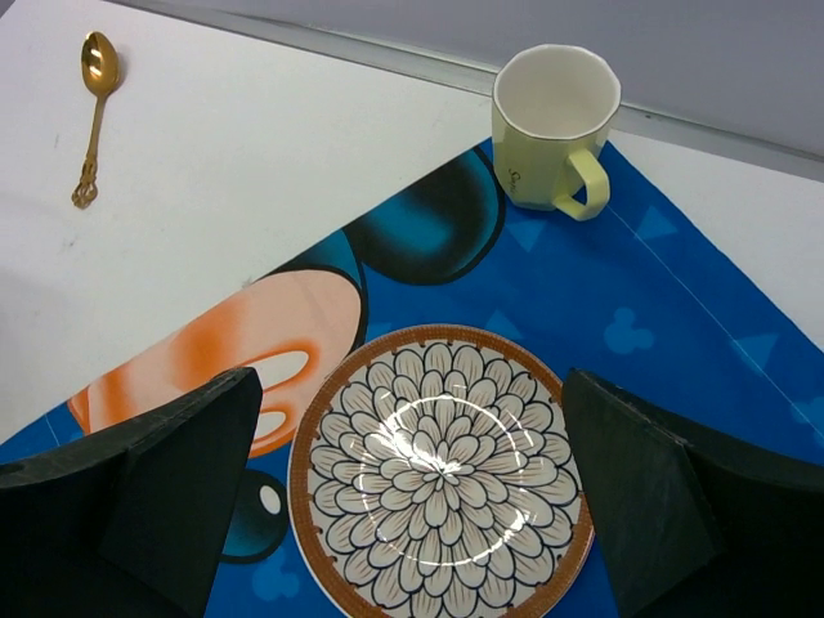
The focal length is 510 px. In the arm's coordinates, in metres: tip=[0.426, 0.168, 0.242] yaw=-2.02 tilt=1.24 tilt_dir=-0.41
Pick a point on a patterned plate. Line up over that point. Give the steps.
Patterned plate: pixel (438, 470)
Where the gripper would land: (447, 455)
Gap right in the picture ≈ -0.006 m
Gap up in the picture ≈ -0.010 m
Picture right, in the arm's axes = (cos(yaw), sin(yaw)) = (cos(-2.02), sin(-2.02)) = (-0.434, -0.901)
Picture up, in the arm's axes = (-sin(yaw), cos(yaw)) = (0.901, -0.434)
Move = gap right × picture right + gap up × picture up = -0.006 × (-0.434, -0.901) + (-0.010) × (0.901, -0.434) = (-0.006, 0.010) m
Target = tip + move = (0.426, 0.168) + (-0.006, 0.010) = (0.420, 0.178) m
Distance to move = √((-0.006)² + 0.010²) = 0.012 m
Already lined up (within 0.02 m)? 0.012 < 0.02, so yes
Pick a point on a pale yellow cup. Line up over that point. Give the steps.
Pale yellow cup: pixel (551, 126)
Where the gripper would land: (447, 455)
Gap right in the picture ≈ 0.084 m
Gap up in the picture ≈ 0.219 m
Picture right, in the arm's axes = (cos(yaw), sin(yaw)) = (cos(-2.02), sin(-2.02)) = (-0.434, -0.901)
Picture up, in the arm's axes = (-sin(yaw), cos(yaw)) = (0.901, -0.434)
Move = gap right × picture right + gap up × picture up = 0.084 × (-0.434, -0.901) + 0.219 × (0.901, -0.434) = (0.161, -0.171) m
Target = tip + move = (0.426, 0.168) + (0.161, -0.171) = (0.587, -0.003) m
Distance to move = √(0.161² + (-0.171)²) = 0.235 m
Already lined up (within 0.02 m)? 0.235 ≥ 0.02, so no
